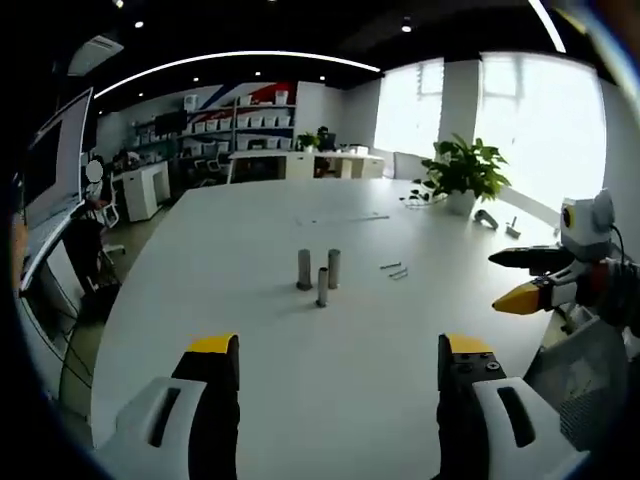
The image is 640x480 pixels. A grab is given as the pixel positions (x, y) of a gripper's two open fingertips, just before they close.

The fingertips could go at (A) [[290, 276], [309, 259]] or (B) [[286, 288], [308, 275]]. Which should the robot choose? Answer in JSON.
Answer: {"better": "A", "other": "finger_hits_object"}

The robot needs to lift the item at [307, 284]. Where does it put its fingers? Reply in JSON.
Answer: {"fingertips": [[291, 269], [316, 269]]}

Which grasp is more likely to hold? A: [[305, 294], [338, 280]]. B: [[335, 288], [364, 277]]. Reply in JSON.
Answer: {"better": "A", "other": "misses"}

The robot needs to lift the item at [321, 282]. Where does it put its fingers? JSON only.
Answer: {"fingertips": [[310, 286], [334, 288]]}

